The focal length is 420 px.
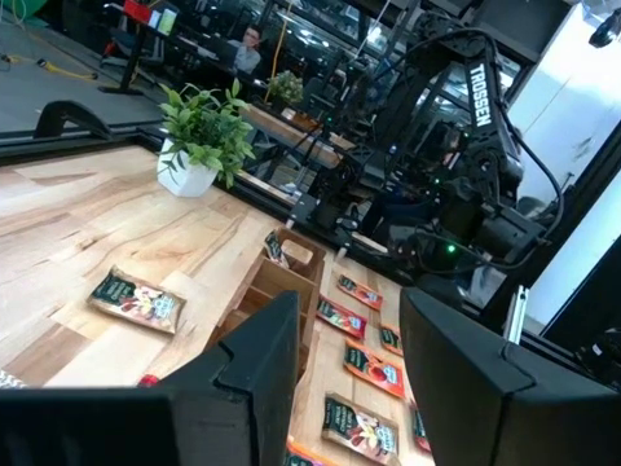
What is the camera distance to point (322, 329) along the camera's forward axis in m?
0.494

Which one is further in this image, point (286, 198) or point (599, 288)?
point (599, 288)

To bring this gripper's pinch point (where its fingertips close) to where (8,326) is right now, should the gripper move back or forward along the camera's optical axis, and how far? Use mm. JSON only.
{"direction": "forward", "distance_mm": 178}

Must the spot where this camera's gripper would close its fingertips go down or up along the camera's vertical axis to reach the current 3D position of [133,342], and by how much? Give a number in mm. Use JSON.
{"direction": "down", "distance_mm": 67}

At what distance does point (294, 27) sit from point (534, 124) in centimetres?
216.4

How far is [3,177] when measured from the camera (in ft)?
1.464

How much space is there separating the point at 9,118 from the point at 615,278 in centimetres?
356.9

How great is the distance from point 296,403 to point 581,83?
12.617ft

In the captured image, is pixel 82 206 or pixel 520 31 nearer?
pixel 82 206

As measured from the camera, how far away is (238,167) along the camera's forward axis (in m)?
0.631

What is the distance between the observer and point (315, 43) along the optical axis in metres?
3.573

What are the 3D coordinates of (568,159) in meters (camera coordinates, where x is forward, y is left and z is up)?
(3.305, -2.058, 0.582)

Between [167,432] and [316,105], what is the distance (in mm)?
2305

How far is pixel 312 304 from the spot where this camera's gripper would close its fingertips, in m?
0.325

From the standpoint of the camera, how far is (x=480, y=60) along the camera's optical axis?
615mm

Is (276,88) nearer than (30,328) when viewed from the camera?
No

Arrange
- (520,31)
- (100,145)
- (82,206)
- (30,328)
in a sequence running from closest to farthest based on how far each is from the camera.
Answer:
(30,328)
(82,206)
(100,145)
(520,31)

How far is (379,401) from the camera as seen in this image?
1.384ft

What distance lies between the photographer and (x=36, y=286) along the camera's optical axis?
333mm

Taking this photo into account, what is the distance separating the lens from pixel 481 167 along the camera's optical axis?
1.856ft

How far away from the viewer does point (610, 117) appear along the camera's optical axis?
3173mm

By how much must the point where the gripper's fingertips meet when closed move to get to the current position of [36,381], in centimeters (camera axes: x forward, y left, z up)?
(15.3, 18.4, -7.3)

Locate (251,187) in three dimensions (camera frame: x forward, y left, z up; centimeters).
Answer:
(79.9, 11.1, 8.7)

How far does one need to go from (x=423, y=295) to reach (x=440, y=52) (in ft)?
2.168

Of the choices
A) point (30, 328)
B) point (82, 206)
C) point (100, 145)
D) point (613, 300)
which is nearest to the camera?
point (30, 328)

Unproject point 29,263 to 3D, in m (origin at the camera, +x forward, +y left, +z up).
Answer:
(0.352, 0.237, -0.026)

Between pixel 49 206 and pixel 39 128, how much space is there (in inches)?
10.41
